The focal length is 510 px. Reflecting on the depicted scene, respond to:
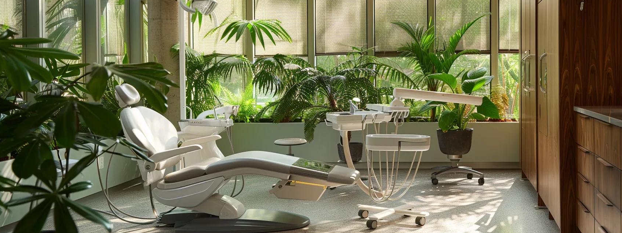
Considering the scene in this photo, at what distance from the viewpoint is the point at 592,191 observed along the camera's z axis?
247 centimetres

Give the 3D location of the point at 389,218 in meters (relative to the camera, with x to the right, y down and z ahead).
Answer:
(0.55, 0.72, 3.58)

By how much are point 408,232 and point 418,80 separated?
304 centimetres

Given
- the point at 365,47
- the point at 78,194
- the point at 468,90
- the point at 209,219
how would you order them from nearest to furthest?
the point at 209,219, the point at 78,194, the point at 468,90, the point at 365,47

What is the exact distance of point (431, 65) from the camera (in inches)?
223

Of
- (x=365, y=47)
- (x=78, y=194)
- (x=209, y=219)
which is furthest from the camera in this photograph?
(x=365, y=47)

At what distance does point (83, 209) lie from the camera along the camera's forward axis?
100cm

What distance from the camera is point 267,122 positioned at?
19.6 feet

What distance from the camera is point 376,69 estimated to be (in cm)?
566

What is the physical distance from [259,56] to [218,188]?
3.45 m

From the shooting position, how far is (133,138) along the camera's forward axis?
3098 mm

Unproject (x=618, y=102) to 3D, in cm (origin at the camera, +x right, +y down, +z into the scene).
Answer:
(170, -8, 285)

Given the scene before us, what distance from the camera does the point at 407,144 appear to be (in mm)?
3087

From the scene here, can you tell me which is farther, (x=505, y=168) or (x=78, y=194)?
(x=505, y=168)

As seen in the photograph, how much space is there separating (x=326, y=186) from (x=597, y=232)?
152 cm

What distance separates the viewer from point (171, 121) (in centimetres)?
510

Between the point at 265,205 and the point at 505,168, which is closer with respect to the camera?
the point at 265,205

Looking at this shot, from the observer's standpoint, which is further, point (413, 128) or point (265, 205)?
point (413, 128)

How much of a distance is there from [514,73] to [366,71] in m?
2.05

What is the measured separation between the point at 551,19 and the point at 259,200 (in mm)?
2586

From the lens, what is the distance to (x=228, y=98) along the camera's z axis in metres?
6.32

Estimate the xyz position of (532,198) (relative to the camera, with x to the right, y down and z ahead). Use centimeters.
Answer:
(181, 67, 420)

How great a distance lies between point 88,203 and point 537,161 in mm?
3593
